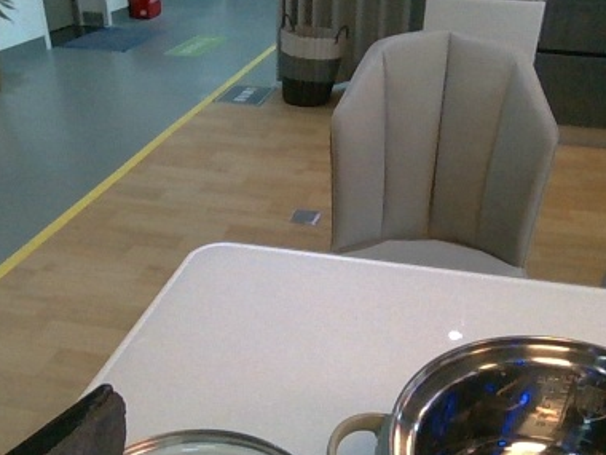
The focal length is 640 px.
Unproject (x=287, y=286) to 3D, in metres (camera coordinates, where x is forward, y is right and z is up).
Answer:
(0.795, -0.018, -0.075)

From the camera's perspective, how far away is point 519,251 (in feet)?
4.605

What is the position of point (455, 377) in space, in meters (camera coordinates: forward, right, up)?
(0.427, 0.105, -0.103)

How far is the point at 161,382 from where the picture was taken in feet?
2.092

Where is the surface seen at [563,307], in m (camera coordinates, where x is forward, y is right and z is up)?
(0.761, 0.319, -0.098)

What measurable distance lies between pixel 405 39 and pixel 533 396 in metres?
1.098

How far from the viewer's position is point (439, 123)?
1.438 meters

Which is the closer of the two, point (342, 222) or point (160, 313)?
point (160, 313)

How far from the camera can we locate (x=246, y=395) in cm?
62.0

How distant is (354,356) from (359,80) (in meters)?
0.854

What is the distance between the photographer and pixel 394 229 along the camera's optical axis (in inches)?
60.48

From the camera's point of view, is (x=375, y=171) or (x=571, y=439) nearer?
(x=571, y=439)

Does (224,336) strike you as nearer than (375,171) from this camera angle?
Yes

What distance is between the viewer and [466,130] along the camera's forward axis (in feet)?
4.615

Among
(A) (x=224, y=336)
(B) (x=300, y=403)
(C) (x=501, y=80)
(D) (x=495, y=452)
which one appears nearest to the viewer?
(D) (x=495, y=452)

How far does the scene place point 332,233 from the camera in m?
1.500

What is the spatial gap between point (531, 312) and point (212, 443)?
0.418 meters

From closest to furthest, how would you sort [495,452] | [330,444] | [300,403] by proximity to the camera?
[330,444], [495,452], [300,403]

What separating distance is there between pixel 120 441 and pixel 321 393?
21.40 inches

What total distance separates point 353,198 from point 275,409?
2.926 ft

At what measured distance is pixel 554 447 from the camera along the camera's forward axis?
443mm

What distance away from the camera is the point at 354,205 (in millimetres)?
1461

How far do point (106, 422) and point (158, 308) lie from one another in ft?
2.230
